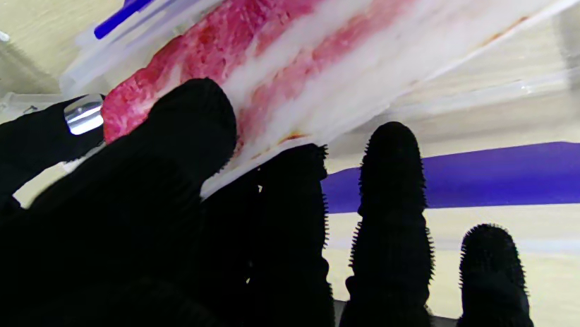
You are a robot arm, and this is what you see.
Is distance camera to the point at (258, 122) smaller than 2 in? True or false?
false

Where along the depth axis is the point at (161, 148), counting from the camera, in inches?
It's roughly 3 in from the lens.

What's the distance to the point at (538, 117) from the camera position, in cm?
Looks like 18 cm.

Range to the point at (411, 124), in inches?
Around 8 in.

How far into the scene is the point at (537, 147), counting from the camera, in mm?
It's about 197 mm away.

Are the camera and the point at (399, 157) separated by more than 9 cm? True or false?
true

